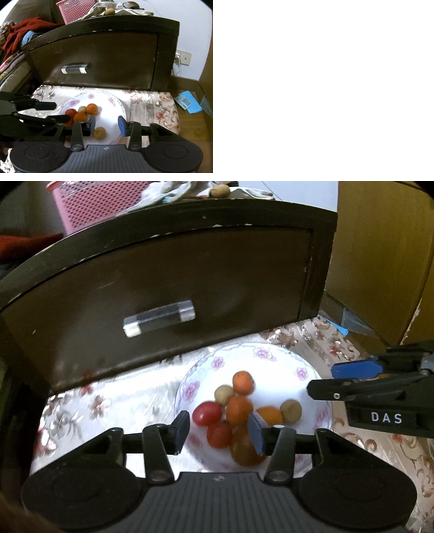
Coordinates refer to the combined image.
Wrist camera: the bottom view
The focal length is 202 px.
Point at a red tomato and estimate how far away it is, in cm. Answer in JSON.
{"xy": [219, 434], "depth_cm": 20.1}
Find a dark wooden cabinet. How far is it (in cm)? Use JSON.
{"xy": [173, 270], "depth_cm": 21.0}
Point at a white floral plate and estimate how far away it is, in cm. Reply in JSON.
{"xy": [274, 354], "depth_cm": 26.5}
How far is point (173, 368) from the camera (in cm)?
28.8
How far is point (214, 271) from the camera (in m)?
0.23
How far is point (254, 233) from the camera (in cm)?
20.1
